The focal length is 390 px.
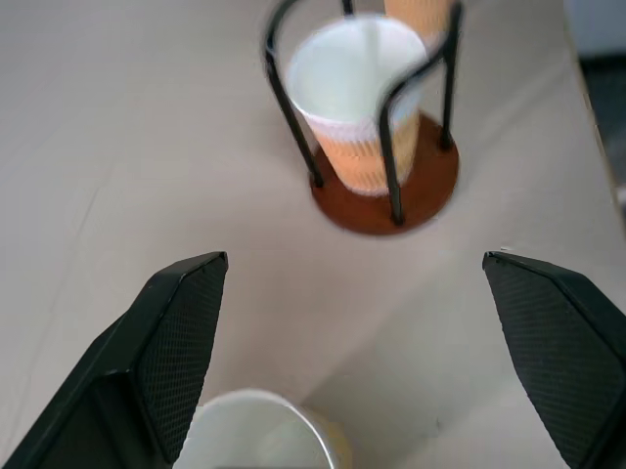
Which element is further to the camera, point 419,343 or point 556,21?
point 556,21

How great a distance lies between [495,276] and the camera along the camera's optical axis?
9.9cm

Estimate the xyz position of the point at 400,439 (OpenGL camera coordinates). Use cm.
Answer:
(4.9, -11.4, -21.4)

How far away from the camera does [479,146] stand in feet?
0.892

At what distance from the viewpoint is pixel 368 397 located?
0.744ft

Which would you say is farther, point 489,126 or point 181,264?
point 489,126

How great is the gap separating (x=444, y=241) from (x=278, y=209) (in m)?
0.121

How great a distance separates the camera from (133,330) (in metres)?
0.064

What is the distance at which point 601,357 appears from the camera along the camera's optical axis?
62 millimetres

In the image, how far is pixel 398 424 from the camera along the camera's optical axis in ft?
0.713

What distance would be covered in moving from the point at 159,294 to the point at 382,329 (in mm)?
189

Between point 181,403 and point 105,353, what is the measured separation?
0.020 m

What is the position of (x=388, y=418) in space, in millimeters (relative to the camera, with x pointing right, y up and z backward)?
(43, -105, -220)

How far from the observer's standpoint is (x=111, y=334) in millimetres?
64

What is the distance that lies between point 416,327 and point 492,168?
0.123 meters

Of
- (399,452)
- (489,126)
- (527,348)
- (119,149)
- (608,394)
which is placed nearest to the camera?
(608,394)

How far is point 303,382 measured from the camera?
0.778ft

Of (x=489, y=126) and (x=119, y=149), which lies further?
(x=119, y=149)

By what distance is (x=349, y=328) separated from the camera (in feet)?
0.801

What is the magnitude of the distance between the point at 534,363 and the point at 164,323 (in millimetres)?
75

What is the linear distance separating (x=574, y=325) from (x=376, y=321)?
0.179 m

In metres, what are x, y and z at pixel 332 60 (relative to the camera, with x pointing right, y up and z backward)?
(0.010, 0.098, -0.210)

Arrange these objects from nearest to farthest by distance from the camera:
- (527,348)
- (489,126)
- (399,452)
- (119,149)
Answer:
(527,348), (399,452), (489,126), (119,149)
